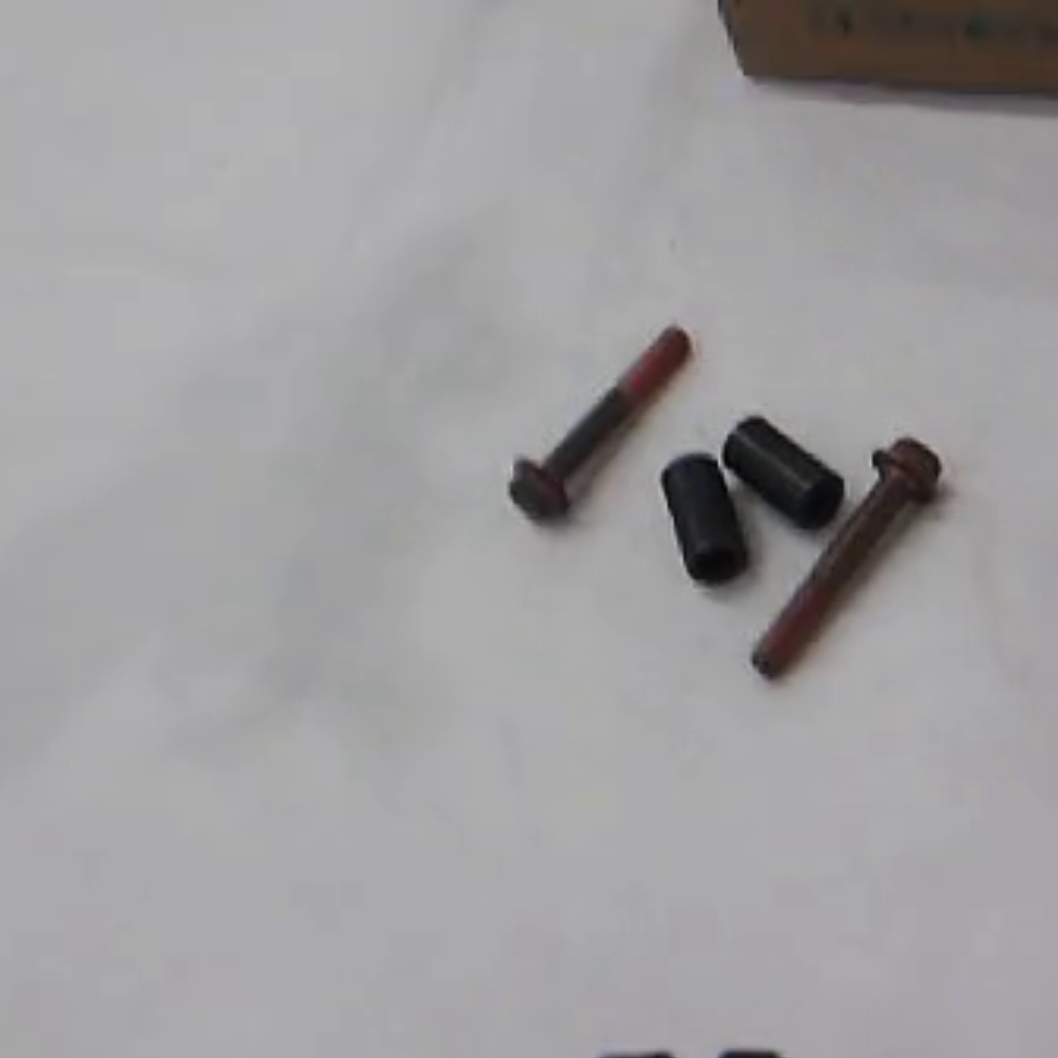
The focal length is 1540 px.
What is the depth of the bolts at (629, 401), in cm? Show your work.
Physical size ~ 7.6 cm
Edge pixels: (521, 509), (691, 340)
Size in the image = sqrt((691 - 521)**2 + (509 - 340)**2) = 240 px
Distance from the camera = focal length * physical size / size in the image = 1540 * 7.6 / 240 = 48.8 cm
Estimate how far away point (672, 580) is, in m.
0.440
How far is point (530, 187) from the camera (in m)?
0.534
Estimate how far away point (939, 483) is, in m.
0.428
